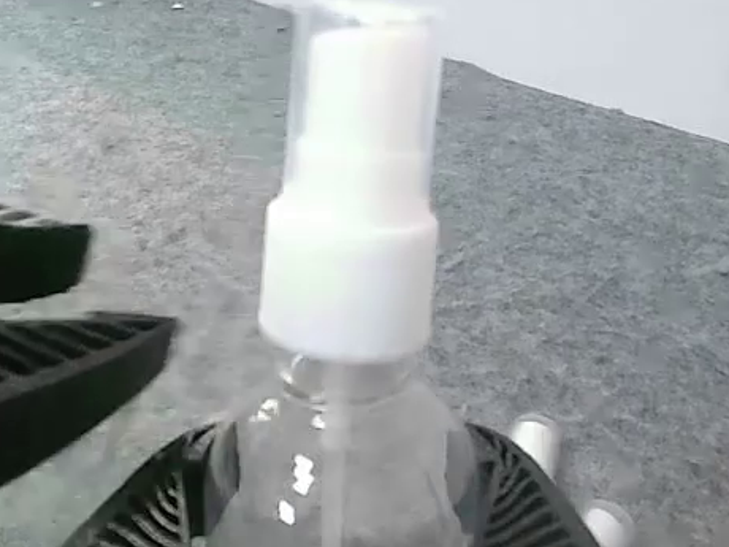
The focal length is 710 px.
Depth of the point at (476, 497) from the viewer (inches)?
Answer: About 4.4 in.
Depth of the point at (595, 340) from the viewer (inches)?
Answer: About 14.6 in.
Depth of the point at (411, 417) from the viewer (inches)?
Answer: About 4.1 in.
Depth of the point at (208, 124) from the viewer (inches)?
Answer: About 19.6 in.
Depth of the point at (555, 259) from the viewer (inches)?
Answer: About 16.3 in.
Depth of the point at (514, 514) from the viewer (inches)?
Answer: About 4.0 in.
